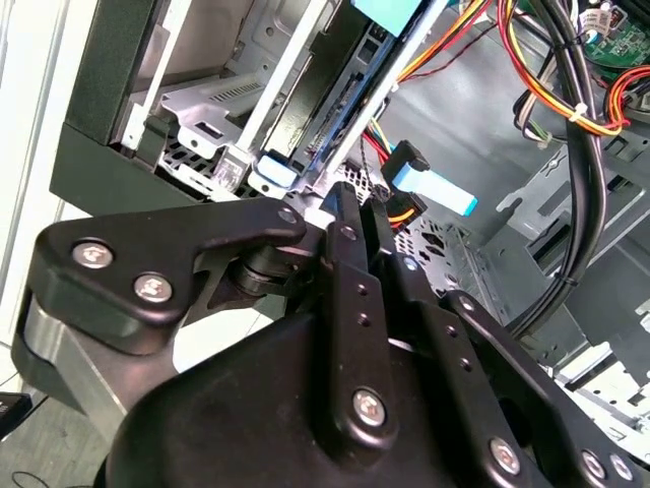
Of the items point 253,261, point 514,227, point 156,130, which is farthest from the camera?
point 514,227

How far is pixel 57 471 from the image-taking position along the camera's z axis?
207.9 cm

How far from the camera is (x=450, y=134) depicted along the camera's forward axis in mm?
309

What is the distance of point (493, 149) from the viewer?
31.0 cm

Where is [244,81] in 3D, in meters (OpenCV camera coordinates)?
(-0.054, -0.109, 0.273)

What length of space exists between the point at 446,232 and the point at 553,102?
14.1cm

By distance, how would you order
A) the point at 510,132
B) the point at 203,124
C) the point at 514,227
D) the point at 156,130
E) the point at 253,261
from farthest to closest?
1. the point at 510,132
2. the point at 514,227
3. the point at 203,124
4. the point at 156,130
5. the point at 253,261

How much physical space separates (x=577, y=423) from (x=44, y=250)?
113 millimetres

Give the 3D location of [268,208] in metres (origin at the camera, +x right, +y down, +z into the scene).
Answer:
(-0.016, -0.009, 0.113)

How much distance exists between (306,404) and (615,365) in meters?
0.191

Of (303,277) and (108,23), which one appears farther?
(108,23)

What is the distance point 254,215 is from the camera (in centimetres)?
10.7

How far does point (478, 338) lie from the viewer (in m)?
0.109

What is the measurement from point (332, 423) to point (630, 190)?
0.794ft

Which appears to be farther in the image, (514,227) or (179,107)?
(514,227)

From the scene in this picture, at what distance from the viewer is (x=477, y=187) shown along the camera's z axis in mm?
325

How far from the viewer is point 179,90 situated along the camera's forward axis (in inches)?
7.52

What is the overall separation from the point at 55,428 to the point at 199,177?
2.352 m

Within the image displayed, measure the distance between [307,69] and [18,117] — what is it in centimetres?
33.0

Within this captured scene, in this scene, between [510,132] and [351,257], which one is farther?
[510,132]

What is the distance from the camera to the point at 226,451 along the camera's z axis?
55 mm

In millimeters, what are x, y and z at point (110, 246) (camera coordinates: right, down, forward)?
(-40, 1, 75)

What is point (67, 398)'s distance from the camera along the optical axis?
77 millimetres
